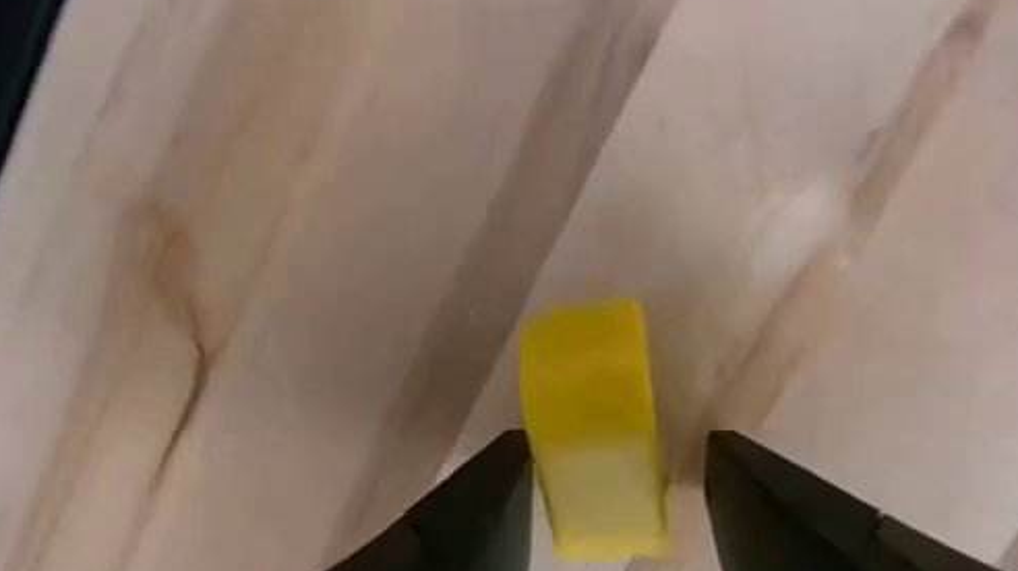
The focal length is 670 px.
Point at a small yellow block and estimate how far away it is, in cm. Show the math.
Position in the image: (594, 423)
Edges: (575, 306), (608, 562)
Size in pixels = √((608 - 575)² + (562 - 306)²) = 258 px
Real size ≈ 3.9 cm
Depth = focal length · real size / size in pixels = 670 · 3.9 / 258 = 10.1 cm
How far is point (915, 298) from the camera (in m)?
0.105
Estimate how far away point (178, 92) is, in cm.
11.6
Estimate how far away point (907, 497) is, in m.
0.108
